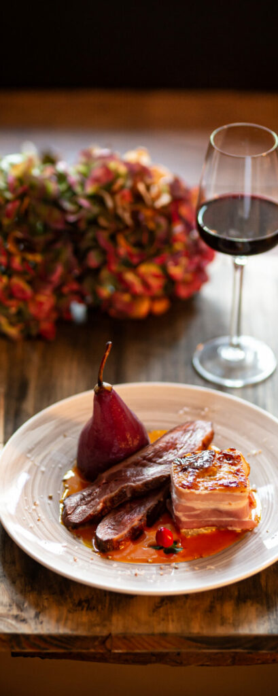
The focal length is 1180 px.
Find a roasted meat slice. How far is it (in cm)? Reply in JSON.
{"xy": [136, 473], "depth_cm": 90.4}
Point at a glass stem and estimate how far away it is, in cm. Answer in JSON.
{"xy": [237, 300], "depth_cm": 110.4}
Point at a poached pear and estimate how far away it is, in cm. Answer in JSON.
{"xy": [108, 430], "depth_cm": 91.8}
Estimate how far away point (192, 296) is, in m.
1.230
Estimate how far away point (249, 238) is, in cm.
101.5
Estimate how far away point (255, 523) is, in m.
0.879
